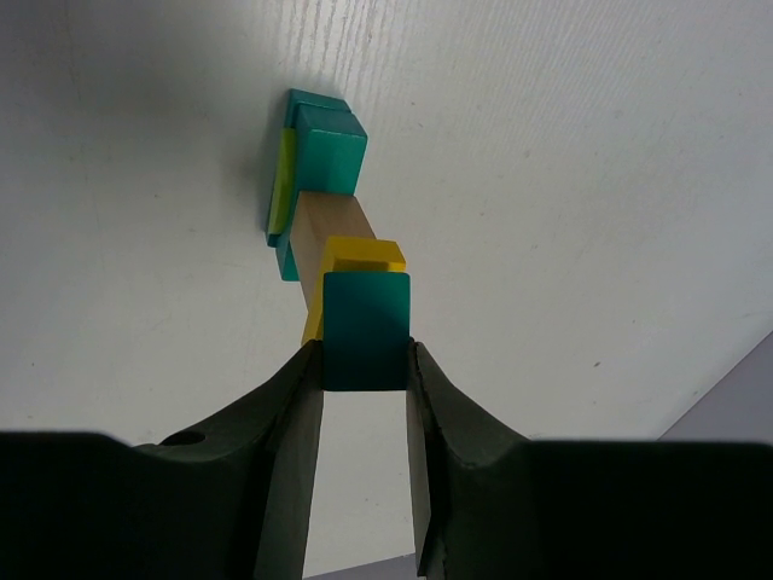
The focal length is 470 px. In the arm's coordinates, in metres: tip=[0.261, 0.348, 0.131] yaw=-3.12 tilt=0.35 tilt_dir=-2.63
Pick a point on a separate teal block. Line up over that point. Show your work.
Separate teal block: at (366, 307)
Where the gripper would land: (366, 349)
Gap right in the image ≈ 0.001 m
Gap up in the image ≈ 0.013 m
Image right, in the arm's axes = (cos(yaw), sin(yaw)) = (cos(-3.12), sin(-3.12)) = (-1.000, -0.022)
Image up, in the arm's axes = (-sin(yaw), cos(yaw)) = (0.022, -1.000)
Move = gap right × image right + gap up × image up = 0.001 × (-1.000, -0.022) + 0.013 × (0.022, -1.000) = (-0.001, -0.013) m
Goal = tip + move = (0.261, 0.348) + (-0.001, -0.013) = (0.260, 0.335) m
Length of the move = √((-0.001)² + (-0.013)²) = 0.013 m
Already lined up (within 0.02 m)? 0.013 < 0.02, so yes
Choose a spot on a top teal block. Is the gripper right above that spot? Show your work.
Top teal block: at (296, 97)
Where the gripper would land: (366, 349)
Gap right in the image ≈ 0.000 m
Gap up in the image ≈ 0.043 m
Image right, in the arm's axes = (cos(yaw), sin(yaw)) = (cos(-3.12), sin(-3.12)) = (-1.000, -0.022)
Image up, in the arm's axes = (-sin(yaw), cos(yaw)) = (0.022, -1.000)
Move = gap right × image right + gap up × image up = 0.000 × (-1.000, -0.022) + 0.043 × (0.022, -1.000) = (0.001, -0.043) m
Goal = tip + move = (0.261, 0.348) + (0.001, -0.043) = (0.262, 0.305) m
Length of the move = √(0.001² + (-0.043)²) = 0.043 m
Lined up (within 0.02 m)? 0.043 ≥ 0.02, so no
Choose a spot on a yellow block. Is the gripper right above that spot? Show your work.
Yellow block: at (347, 254)
Where the gripper would land: (366, 349)
Gap right in the image ≈ -0.001 m
Gap up in the image ≈ 0.022 m
Image right, in the arm's axes = (cos(yaw), sin(yaw)) = (cos(-3.12), sin(-3.12)) = (-1.000, -0.022)
Image up, in the arm's axes = (-sin(yaw), cos(yaw)) = (0.022, -1.000)
Move = gap right × image right + gap up × image up = -0.001 × (-1.000, -0.022) + 0.022 × (0.022, -1.000) = (0.001, -0.022) m
Goal = tip + move = (0.261, 0.348) + (0.001, -0.022) = (0.262, 0.326) m
Length of the move = √(0.001² + (-0.022)²) = 0.022 m
Lined up (within 0.02 m)? 0.022 ≥ 0.02, so no
